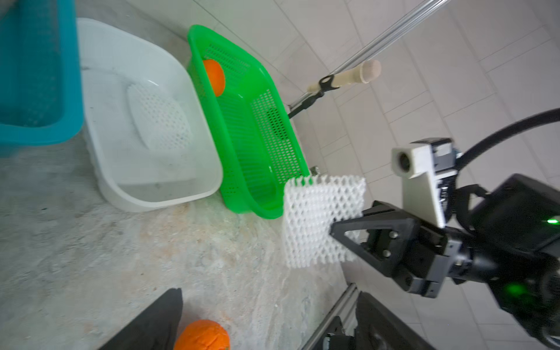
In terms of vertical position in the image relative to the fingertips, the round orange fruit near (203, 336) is further down.
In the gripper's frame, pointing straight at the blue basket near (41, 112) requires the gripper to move up.
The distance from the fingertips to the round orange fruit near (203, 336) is 194 millimetres.
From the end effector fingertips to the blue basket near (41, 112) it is 246 millimetres.
